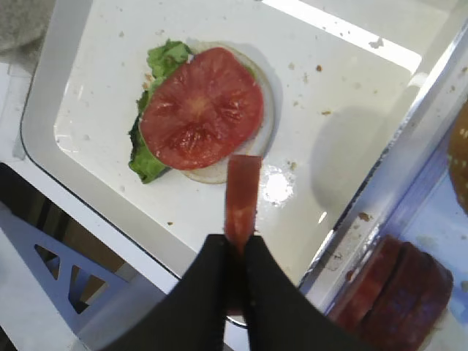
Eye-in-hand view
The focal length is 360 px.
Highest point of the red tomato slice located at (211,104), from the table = 4 centimetres
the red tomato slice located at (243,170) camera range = 12 centimetres
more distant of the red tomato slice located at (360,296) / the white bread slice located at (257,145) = The white bread slice
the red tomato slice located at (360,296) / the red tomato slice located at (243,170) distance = 9 centimetres
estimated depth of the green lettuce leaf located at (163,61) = 24 centimetres
